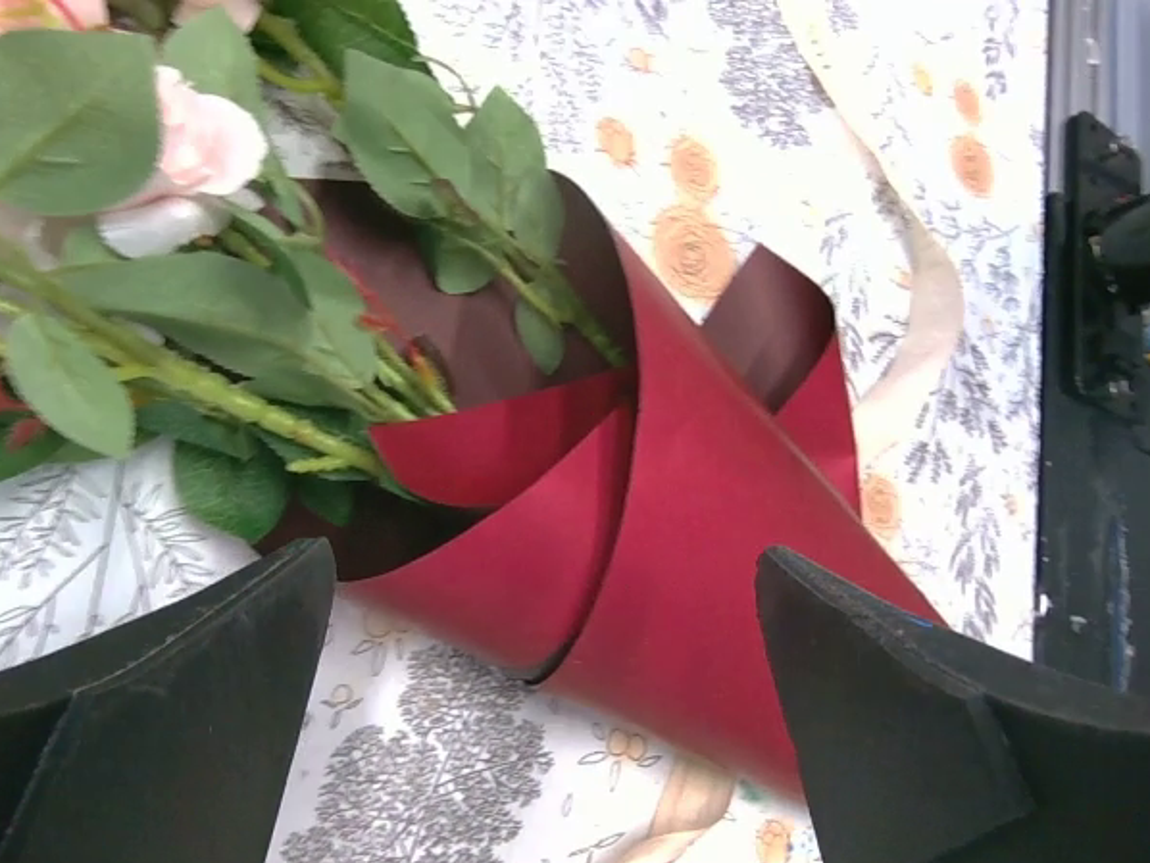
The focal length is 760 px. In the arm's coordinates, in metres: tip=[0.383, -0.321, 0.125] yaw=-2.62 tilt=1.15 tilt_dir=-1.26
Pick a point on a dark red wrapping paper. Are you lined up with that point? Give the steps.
Dark red wrapping paper: pixel (633, 489)
Spot straight below the gripper: (459, 576)
Error right in the image ≈ 0.043 m
Error up in the image ≈ 0.024 m
Image right, in the arm's axes = (cos(yaw), sin(yaw)) = (cos(-2.62), sin(-2.62)) = (-0.867, -0.498)
Image up, in the arm's axes = (-sin(yaw), cos(yaw)) = (0.498, -0.867)
Move = error right × image right + error up × image up = 0.043 × (-0.867, -0.498) + 0.024 × (0.498, -0.867) = (-0.025, -0.042) m
Goal = tip + move = (0.383, -0.321) + (-0.025, -0.042) = (0.358, -0.363) m
Distance to move = √((-0.025)² + (-0.042)²) = 0.049 m
Lined up (within 0.02 m)? 0.049 ≥ 0.02, so no
